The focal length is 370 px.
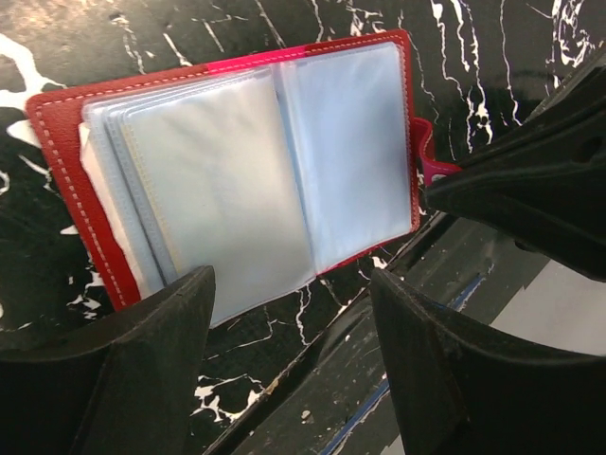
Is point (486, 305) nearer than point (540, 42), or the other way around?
point (540, 42)

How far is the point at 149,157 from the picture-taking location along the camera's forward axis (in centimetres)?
12.7

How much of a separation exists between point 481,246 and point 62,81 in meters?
0.269

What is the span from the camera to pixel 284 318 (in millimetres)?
189

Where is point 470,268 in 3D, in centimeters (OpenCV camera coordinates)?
(12.8, 2.8, 27.2)

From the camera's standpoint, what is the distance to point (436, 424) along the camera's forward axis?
0.080m

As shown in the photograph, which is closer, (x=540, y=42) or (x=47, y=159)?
(x=47, y=159)

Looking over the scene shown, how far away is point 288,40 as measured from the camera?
5.88 inches

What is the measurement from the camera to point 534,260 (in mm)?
320

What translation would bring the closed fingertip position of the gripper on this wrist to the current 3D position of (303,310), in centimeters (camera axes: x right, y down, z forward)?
(0.6, 2.4, 4.5)

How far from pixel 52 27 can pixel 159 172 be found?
52 millimetres

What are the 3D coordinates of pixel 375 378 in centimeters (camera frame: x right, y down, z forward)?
(5.4, 10.1, 25.1)

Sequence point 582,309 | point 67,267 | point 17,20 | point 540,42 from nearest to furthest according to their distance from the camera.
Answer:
1. point 17,20
2. point 67,267
3. point 540,42
4. point 582,309

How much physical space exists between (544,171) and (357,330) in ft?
0.463

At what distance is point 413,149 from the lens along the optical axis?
0.188 meters

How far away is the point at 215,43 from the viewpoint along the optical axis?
0.135 metres

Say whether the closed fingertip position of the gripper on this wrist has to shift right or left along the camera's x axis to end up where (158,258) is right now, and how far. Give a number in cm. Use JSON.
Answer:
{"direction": "left", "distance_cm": 4.9}

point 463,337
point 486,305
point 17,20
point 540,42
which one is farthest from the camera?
point 486,305

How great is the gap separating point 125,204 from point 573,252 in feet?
0.563

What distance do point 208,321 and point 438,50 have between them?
0.177m

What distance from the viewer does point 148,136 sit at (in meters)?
0.125

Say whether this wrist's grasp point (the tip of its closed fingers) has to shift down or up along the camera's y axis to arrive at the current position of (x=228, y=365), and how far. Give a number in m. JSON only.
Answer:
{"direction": "down", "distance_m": 0.047}

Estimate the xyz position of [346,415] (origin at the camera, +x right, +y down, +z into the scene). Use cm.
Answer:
(3.3, 12.3, 24.4)

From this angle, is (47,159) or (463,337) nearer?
(463,337)

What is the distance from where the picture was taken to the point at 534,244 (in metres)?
0.155

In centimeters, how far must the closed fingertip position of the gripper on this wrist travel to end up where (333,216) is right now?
4.0

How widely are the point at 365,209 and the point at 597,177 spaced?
0.297 ft
